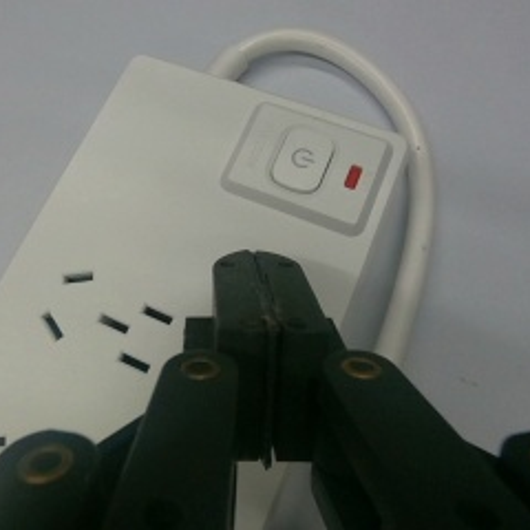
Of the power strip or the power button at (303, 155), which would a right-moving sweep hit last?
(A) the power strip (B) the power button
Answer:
(B) the power button
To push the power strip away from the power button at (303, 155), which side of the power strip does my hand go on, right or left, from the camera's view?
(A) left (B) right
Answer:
(B) right
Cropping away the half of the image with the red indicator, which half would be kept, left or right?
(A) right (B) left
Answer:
(B) left
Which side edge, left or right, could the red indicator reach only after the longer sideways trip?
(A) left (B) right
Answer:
(A) left
